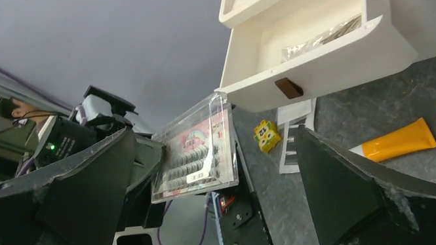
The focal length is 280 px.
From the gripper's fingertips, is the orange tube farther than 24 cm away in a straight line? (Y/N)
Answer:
Y
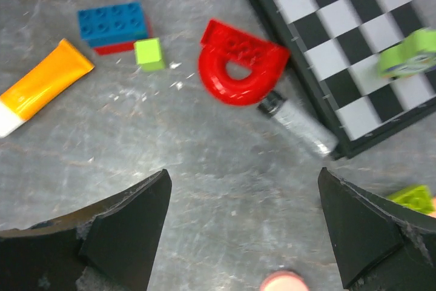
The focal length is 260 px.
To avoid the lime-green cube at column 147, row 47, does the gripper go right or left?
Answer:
right
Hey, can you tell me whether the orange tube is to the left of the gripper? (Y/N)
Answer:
Y
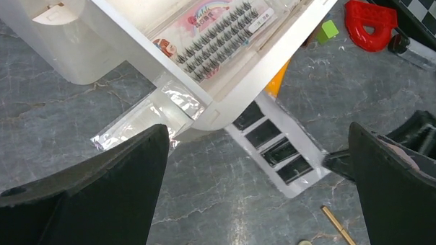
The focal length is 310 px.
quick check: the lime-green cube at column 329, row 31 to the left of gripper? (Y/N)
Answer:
N
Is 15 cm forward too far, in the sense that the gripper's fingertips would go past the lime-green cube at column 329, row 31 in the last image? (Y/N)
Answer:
N
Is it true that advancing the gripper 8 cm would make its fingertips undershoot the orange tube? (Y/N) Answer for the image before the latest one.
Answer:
Y
